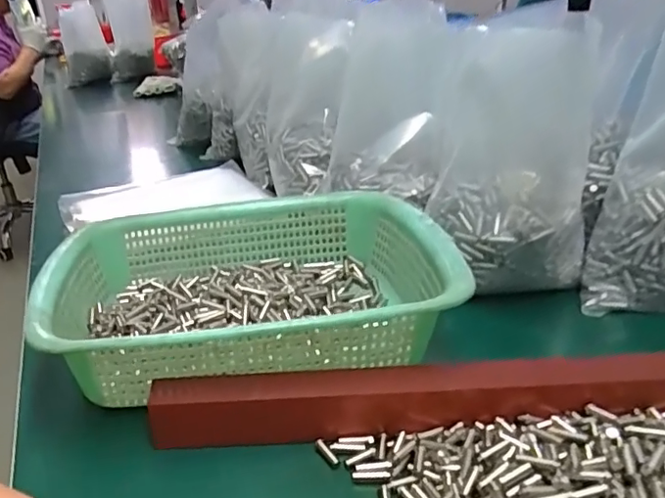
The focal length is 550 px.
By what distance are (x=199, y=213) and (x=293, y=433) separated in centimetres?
24.4

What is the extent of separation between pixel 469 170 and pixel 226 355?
0.981ft

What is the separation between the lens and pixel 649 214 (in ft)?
1.569

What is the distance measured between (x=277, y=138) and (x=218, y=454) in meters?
0.453

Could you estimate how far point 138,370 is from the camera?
33.6 cm

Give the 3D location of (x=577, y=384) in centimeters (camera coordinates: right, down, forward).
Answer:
(14.4, 8.3, 35.9)

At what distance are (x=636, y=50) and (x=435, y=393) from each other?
0.362m

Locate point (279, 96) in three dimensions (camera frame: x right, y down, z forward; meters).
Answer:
(-0.073, -0.198, 0.741)

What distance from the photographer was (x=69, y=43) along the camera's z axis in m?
1.569

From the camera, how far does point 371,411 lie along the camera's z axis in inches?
13.71

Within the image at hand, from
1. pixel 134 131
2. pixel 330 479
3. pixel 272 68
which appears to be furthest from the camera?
pixel 134 131

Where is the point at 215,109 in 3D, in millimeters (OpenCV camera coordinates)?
(-189, -223, 888)

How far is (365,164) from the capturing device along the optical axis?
23.57 inches

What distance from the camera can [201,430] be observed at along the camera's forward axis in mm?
334

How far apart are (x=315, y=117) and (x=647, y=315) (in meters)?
0.405

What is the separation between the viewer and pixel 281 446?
345 mm

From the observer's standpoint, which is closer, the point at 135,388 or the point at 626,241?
the point at 135,388

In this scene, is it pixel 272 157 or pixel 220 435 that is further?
pixel 272 157

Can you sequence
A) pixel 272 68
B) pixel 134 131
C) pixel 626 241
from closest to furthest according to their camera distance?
pixel 626 241 → pixel 272 68 → pixel 134 131

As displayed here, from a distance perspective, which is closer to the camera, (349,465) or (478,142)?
(349,465)

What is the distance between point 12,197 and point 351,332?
2539 mm

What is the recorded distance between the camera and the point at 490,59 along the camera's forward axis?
46.0 centimetres

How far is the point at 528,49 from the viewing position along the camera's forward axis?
44.7cm
